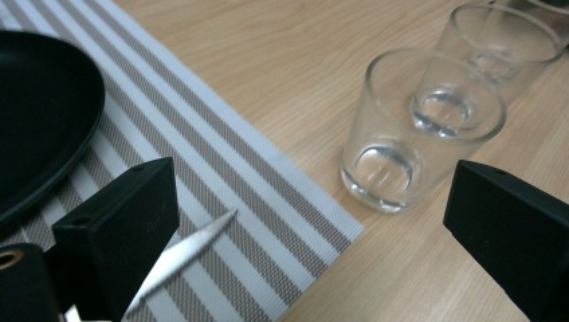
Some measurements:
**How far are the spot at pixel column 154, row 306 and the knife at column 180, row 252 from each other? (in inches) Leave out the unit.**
1.2

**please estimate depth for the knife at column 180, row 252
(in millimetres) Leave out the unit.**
174

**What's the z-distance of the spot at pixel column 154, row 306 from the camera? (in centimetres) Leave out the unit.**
16.0

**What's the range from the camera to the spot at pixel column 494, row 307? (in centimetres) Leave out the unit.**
17.3

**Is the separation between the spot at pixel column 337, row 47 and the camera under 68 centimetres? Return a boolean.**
true

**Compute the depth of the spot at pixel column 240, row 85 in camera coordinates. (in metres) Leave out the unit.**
0.270

